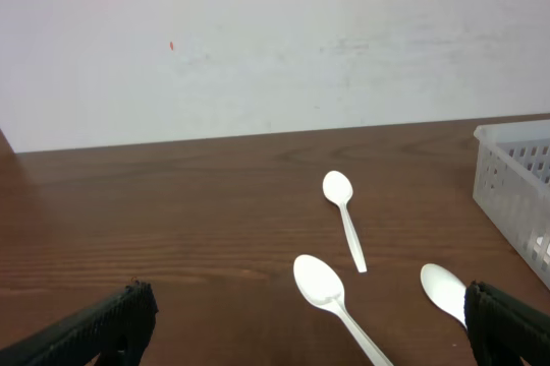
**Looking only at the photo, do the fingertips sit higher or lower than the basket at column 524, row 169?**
lower

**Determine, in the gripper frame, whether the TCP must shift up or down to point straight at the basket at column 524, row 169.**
down

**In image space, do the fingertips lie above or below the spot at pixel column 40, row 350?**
above

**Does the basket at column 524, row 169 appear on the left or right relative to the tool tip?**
right

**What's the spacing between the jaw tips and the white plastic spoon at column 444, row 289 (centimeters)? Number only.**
23.5

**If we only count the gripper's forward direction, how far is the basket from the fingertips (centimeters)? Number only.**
19.8

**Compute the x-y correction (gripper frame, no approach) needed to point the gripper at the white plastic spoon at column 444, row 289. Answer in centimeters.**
12.2 right and 13.7 down

